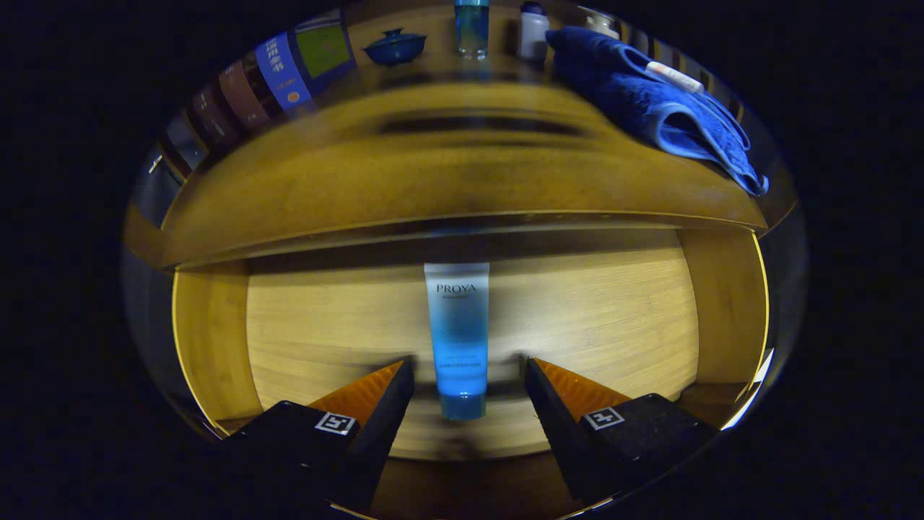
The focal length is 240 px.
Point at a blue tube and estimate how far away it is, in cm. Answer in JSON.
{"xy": [458, 339], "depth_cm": 13.1}
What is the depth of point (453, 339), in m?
0.131
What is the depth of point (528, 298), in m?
0.170
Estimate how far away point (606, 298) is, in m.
0.167
